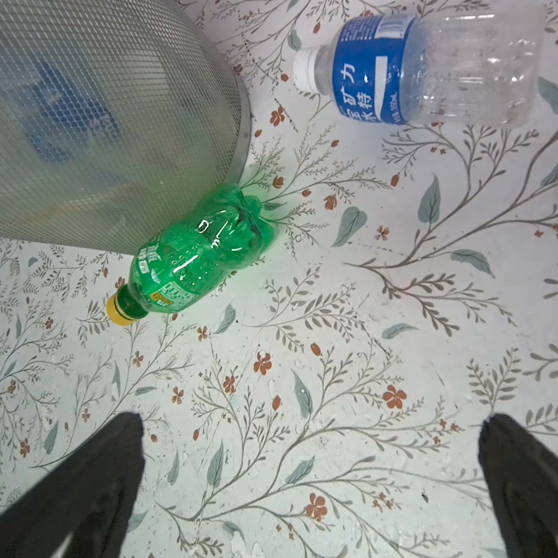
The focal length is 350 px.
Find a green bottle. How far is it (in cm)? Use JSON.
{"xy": [195, 252], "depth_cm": 26.4}
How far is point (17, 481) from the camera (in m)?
0.393
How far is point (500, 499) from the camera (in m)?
0.087
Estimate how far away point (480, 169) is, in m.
0.236
